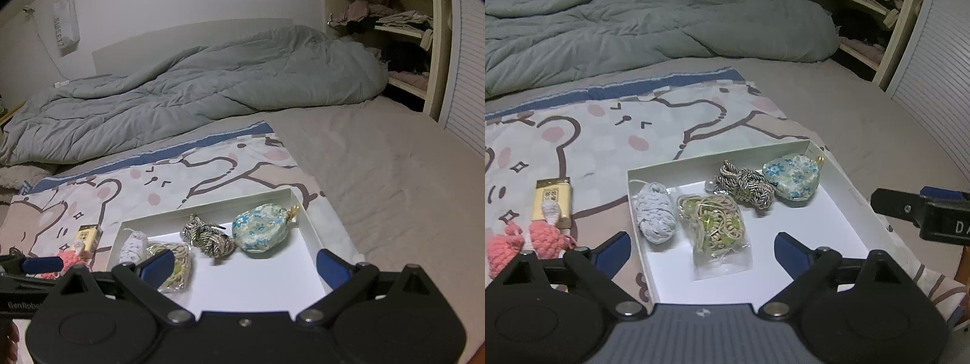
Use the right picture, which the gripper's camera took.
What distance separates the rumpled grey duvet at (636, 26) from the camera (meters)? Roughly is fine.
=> 0.63 m
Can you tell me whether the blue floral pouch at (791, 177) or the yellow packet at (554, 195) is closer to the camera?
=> the yellow packet
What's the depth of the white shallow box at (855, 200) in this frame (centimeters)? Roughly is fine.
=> 34 cm
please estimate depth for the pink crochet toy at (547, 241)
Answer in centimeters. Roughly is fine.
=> 23 cm
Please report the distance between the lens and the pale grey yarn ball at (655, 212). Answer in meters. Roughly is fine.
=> 0.29 m
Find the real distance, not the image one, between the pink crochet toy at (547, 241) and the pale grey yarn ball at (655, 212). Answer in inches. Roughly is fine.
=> 5 in
